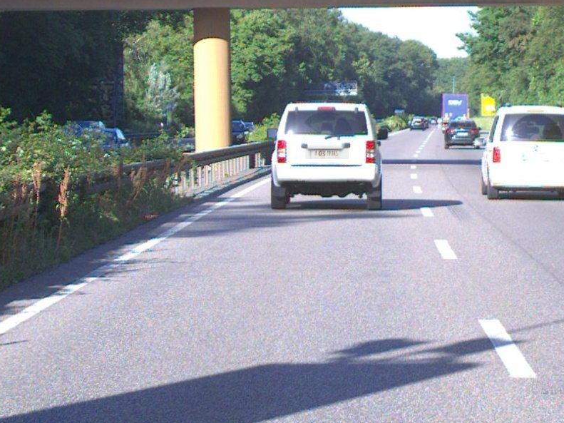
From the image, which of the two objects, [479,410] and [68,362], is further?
[68,362]

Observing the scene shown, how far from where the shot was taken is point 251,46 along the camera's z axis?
72831 mm

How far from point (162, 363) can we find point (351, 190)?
81.5 ft

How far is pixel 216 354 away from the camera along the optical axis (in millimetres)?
15562

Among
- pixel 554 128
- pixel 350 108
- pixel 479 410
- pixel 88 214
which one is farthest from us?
pixel 554 128

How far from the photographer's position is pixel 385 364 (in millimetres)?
14922

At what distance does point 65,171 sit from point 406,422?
14.2 metres

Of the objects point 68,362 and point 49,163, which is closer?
point 68,362

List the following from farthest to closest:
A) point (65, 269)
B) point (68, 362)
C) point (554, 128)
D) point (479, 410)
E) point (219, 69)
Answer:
point (219, 69) → point (554, 128) → point (65, 269) → point (68, 362) → point (479, 410)

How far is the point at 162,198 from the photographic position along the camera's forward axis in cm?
3559

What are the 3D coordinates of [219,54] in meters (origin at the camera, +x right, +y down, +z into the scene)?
(-1.88, -4.65, 72.86)

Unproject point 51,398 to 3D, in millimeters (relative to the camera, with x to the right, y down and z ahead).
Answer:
(-1228, 992, 13099)

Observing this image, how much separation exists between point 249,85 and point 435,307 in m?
53.9

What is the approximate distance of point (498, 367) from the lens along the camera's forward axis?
48.2 ft

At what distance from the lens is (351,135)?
38.7 m

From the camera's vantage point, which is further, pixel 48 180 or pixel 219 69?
pixel 219 69

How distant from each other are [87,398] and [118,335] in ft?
12.0

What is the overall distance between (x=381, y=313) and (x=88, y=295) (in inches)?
113

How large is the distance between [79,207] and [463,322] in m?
10.8

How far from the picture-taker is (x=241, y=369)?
14614 millimetres

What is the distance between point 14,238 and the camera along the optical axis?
22.5 meters

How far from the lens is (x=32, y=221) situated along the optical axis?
23.3 meters

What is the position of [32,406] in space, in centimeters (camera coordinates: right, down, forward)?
(-129, 101, 1272)
